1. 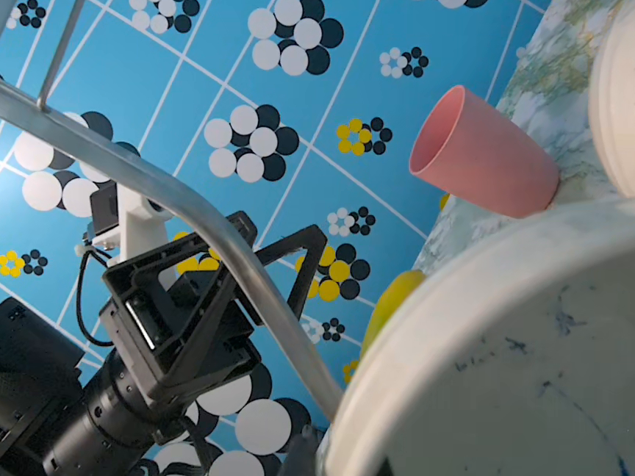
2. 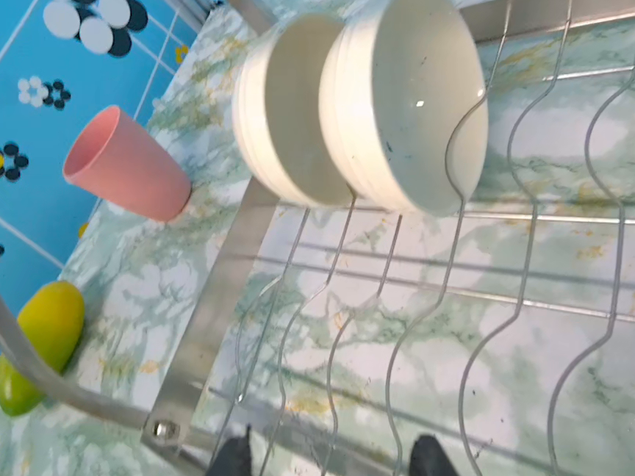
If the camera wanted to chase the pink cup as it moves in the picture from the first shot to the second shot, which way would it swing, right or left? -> left
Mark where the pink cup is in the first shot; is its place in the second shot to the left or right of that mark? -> left
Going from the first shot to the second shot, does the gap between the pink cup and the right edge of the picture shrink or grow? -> grow
